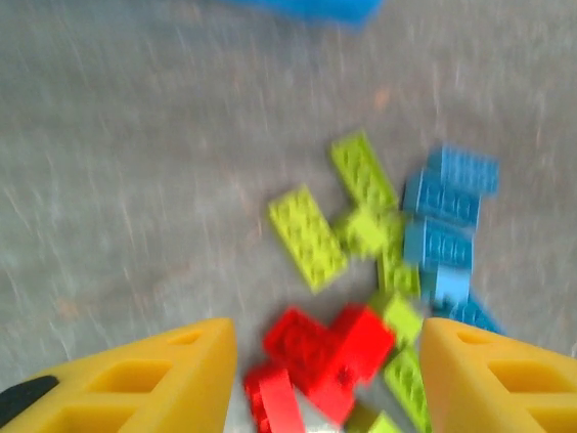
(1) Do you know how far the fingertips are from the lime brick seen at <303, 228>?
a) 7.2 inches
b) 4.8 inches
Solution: a)
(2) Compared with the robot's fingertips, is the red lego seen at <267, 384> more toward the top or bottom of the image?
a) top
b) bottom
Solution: b)
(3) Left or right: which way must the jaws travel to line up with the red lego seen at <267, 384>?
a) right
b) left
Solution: b)
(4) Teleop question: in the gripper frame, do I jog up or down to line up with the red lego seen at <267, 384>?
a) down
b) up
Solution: a)
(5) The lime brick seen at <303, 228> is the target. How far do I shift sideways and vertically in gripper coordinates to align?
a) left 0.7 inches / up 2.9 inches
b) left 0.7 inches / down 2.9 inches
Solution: b)
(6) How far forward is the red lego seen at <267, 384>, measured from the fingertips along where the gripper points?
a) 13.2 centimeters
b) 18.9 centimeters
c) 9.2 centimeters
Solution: c)
